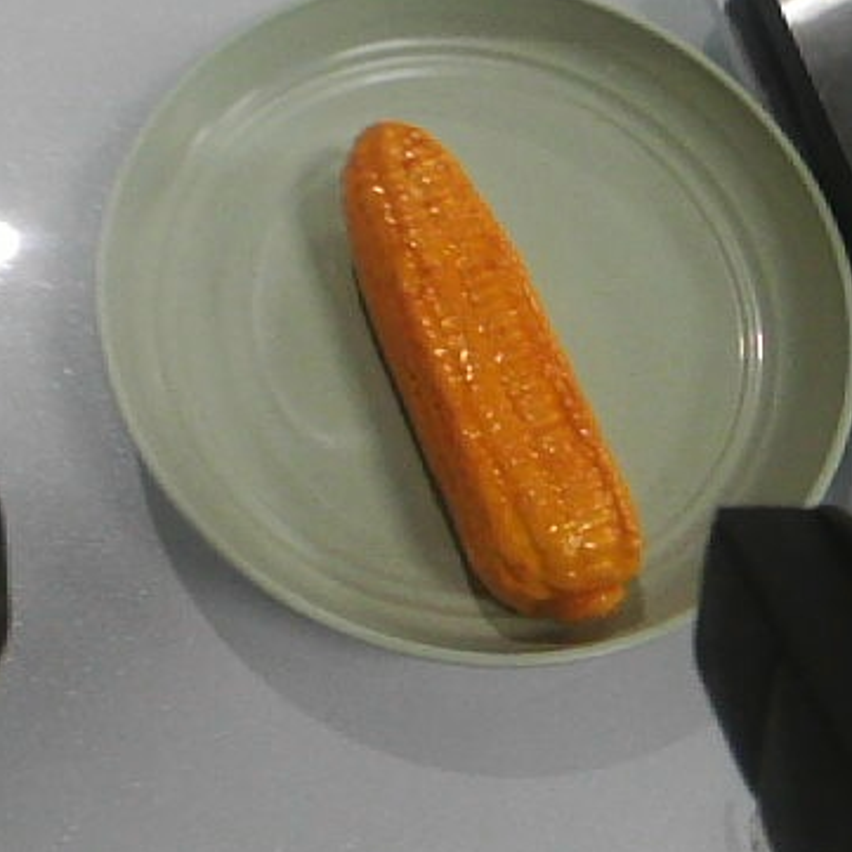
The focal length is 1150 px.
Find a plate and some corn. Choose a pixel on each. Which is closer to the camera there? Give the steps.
Plate: at (662, 211), depth ≈ 33.5 cm
Corn: at (520, 461), depth ≈ 25.9 cm
Compare the depths: 25.9 < 33.5
Answer: corn
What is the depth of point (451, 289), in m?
0.278
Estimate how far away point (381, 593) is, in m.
0.276
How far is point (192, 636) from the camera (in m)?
0.279
